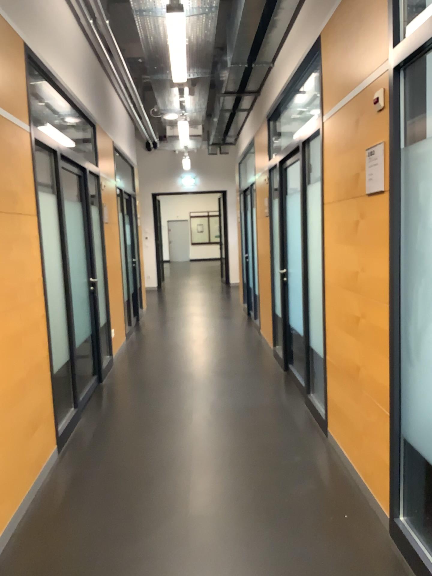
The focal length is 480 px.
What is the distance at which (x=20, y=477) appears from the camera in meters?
2.49

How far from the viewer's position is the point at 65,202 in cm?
392

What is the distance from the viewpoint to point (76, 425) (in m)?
3.63

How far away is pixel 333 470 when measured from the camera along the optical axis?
281 cm

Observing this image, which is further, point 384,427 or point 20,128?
point 20,128

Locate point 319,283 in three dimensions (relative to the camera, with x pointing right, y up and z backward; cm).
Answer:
(70, 2, -333)

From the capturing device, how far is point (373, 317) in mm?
2291

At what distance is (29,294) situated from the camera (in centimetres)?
269

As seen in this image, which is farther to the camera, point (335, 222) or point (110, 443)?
point (110, 443)

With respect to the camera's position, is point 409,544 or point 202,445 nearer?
point 409,544

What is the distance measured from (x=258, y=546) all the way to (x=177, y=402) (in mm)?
1941

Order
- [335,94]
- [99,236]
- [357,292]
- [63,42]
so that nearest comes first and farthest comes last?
[357,292], [335,94], [63,42], [99,236]

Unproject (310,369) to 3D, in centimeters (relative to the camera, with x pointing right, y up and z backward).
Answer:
(81, -72, -419)

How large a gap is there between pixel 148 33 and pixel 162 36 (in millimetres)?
154

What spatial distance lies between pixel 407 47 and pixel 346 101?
2.38 feet

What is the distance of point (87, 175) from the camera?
15.1ft

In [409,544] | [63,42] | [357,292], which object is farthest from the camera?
[63,42]

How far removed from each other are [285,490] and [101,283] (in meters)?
3.05

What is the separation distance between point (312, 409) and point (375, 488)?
131 cm

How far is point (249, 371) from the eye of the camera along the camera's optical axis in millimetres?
4863

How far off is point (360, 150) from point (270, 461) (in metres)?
1.88

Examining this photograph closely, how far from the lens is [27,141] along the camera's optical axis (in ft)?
8.68

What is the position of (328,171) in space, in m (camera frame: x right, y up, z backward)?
(0.68, 0.70, -2.93)
